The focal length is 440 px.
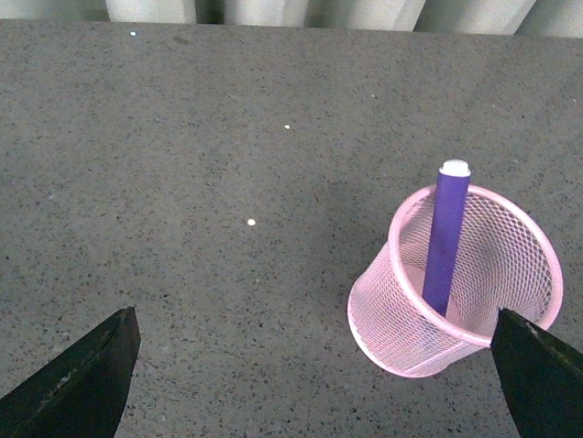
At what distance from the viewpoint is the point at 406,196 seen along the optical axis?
1.182ft

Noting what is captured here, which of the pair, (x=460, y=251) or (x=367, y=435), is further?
(x=460, y=251)

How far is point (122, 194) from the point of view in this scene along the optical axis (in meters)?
0.320

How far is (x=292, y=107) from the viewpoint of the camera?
39.7cm

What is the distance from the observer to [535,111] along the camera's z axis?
1.470 ft

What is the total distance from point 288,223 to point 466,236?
123mm

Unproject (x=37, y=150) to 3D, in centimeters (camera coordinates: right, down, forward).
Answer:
(-19.6, -5.3, 33.1)

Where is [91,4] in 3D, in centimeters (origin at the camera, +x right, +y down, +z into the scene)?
(-20.1, -21.5, 43.7)

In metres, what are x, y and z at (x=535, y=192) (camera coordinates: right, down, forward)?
(0.209, -0.023, 0.385)

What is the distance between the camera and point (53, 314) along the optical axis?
0.867 feet

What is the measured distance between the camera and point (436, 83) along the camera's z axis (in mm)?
448

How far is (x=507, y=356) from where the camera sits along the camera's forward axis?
9.6 cm

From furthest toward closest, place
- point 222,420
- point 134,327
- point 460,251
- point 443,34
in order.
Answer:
point 443,34 → point 460,251 → point 222,420 → point 134,327

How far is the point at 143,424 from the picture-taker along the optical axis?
239 mm

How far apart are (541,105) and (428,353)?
0.342 metres

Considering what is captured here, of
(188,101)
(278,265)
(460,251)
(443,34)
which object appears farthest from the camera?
(443,34)

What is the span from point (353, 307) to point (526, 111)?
0.299 meters

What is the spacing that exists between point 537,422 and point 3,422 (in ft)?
0.310

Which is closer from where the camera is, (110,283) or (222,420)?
(222,420)

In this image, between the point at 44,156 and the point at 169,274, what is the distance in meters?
0.143

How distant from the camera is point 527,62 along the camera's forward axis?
1.618 ft

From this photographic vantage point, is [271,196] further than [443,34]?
No

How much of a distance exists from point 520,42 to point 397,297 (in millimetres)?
432
